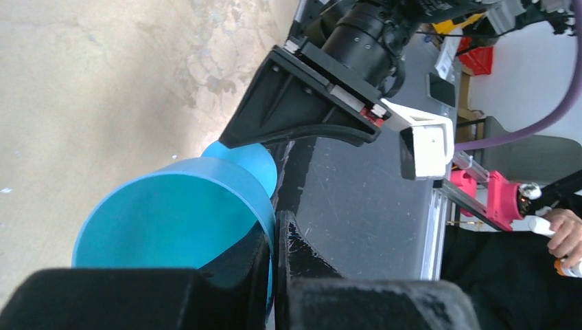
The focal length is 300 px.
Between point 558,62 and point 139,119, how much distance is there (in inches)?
112.84

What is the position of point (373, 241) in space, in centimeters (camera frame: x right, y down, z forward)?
(15.8, 15.0, 59.9)

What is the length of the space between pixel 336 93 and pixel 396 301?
19.6 centimetres

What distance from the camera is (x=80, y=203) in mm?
325

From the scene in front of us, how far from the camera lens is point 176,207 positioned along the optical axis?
0.154 m

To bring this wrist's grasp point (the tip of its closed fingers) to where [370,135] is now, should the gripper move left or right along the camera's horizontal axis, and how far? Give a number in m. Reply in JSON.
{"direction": "right", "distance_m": 0.061}

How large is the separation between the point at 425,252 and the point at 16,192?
0.750 m

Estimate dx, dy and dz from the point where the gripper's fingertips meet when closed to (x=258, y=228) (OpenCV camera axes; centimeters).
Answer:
(-0.7, 0.0, -2.7)

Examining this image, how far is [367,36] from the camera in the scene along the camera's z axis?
219 millimetres

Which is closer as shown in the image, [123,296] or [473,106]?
[123,296]

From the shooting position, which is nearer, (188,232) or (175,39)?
(188,232)

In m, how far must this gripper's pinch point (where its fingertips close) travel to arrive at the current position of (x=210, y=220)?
0.044

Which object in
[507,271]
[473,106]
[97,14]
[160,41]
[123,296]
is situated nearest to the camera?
[123,296]

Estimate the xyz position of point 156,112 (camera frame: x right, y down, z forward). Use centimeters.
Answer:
(-18.1, -7.2, 38.2)

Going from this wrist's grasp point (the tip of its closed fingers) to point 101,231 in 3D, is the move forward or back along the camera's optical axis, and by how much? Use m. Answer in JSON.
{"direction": "back", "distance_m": 0.029}

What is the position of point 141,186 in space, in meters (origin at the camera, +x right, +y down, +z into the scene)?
(-0.069, 0.008, 0.132)

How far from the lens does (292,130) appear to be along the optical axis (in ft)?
0.738

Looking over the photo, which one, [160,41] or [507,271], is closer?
[160,41]

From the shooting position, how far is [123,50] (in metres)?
0.365

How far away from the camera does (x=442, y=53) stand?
812 mm

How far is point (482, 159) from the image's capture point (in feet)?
6.431

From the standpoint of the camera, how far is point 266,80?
0.221 meters

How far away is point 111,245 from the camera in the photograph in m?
0.125

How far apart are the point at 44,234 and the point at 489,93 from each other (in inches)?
115.81

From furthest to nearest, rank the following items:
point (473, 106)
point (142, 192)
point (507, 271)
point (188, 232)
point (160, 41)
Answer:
1. point (473, 106)
2. point (507, 271)
3. point (160, 41)
4. point (188, 232)
5. point (142, 192)

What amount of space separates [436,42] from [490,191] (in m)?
0.473

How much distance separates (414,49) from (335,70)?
26.05 inches
